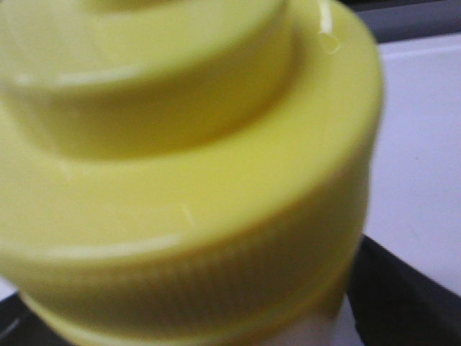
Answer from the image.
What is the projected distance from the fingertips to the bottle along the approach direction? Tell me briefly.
Roughly 12.2cm.
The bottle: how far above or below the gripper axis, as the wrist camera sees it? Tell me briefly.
Go 0.5cm up.
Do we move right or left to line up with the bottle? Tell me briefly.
I'm going with left.
